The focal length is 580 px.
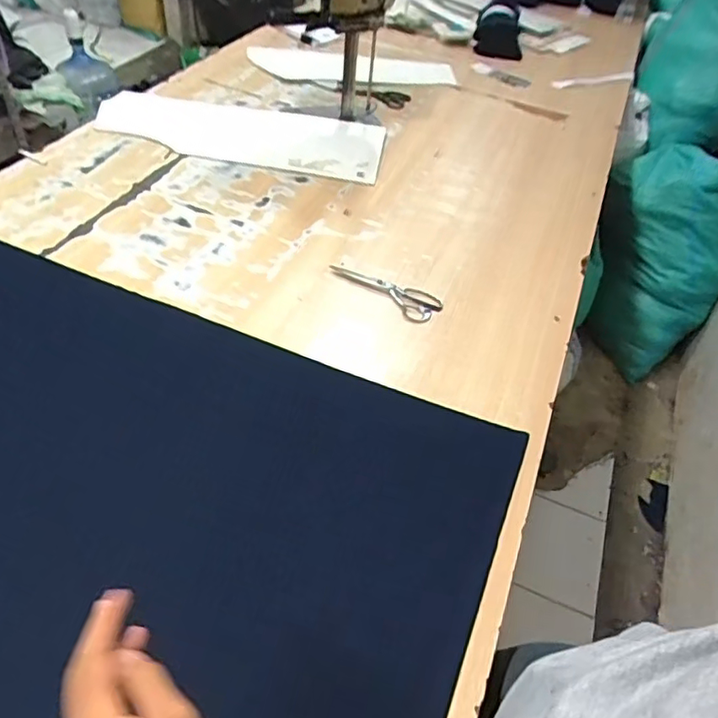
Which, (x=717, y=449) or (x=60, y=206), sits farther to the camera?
(x=717, y=449)

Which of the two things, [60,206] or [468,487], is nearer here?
[468,487]

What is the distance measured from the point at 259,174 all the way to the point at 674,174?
46.42 inches

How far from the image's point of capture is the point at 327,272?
109.2cm

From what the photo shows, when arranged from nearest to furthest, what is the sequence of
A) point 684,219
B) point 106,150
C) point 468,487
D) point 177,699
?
1. point 177,699
2. point 468,487
3. point 106,150
4. point 684,219

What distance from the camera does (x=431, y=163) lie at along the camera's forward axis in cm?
136.4

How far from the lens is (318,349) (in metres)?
0.945

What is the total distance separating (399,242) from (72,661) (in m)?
0.932

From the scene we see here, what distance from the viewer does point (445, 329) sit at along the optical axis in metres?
1.014

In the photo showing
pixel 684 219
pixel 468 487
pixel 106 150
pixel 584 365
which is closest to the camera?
pixel 468 487

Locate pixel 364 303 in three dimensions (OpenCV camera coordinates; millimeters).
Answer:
(10, -99, 1037)

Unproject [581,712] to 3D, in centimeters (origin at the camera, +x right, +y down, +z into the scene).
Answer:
(14.1, 22.3, 36.5)

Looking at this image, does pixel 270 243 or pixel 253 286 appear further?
pixel 270 243

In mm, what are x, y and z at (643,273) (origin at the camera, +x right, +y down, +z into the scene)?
(841, -253, 1708)

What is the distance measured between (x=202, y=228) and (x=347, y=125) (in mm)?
517

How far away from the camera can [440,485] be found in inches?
33.56

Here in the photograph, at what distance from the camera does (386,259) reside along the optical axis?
1115 millimetres

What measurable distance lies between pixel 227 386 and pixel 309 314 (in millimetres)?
195

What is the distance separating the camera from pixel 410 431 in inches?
34.88

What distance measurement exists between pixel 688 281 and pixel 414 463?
130.3 cm

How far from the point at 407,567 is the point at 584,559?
0.922 meters

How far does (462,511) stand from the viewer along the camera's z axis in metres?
0.824

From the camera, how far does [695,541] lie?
4.288 feet
